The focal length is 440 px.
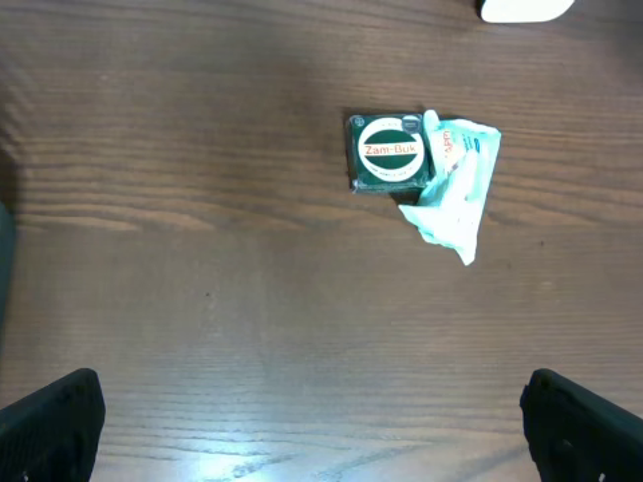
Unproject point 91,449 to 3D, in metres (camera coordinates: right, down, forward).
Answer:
(-0.049, 0.044, 0.090)

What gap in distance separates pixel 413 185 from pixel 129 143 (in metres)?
0.242

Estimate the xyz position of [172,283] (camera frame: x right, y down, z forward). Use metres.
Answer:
(-0.121, 0.034, 0.349)

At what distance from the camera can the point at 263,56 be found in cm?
39.1

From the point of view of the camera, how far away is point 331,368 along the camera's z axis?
355 mm

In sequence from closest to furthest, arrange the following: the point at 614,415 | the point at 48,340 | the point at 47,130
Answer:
the point at 614,415
the point at 48,340
the point at 47,130

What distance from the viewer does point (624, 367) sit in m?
0.385

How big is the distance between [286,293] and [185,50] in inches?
9.22

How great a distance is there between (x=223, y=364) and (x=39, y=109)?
0.265 metres

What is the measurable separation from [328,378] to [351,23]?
1.054 ft

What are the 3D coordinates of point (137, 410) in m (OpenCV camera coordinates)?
(-0.143, 0.131, 0.331)

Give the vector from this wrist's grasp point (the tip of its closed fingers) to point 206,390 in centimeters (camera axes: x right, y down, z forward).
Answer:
(-8.7, 8.4, 24.5)

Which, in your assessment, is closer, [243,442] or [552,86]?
[243,442]

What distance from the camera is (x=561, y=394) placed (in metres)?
0.083

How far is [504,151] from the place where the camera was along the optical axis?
15.94 inches

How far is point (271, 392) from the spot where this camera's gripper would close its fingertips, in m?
0.268

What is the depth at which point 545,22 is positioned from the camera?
43.5 cm

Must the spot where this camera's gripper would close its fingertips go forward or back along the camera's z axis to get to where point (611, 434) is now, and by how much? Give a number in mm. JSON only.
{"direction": "back", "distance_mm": 26}

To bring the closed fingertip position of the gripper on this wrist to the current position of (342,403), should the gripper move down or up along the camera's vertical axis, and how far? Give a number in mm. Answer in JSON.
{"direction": "down", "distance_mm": 98}

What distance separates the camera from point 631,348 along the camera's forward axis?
0.389 m

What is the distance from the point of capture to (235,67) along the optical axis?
386 mm

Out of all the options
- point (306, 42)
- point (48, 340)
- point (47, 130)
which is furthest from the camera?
point (306, 42)

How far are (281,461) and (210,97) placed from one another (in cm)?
30.9

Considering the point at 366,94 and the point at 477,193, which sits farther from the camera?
the point at 366,94

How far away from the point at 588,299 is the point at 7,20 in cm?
56.8

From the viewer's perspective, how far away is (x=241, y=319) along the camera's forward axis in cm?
35.2

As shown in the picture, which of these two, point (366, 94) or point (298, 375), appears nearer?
point (298, 375)
